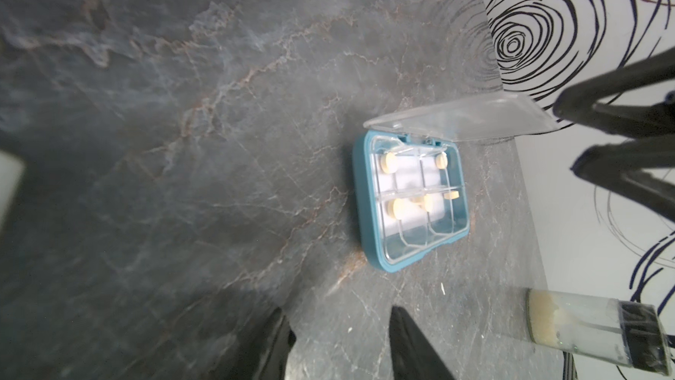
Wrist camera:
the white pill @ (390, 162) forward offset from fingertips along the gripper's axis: 6.9 centimetres.
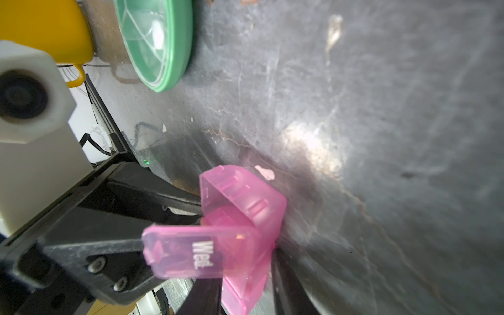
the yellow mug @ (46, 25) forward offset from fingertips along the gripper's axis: 19.2 centimetres.
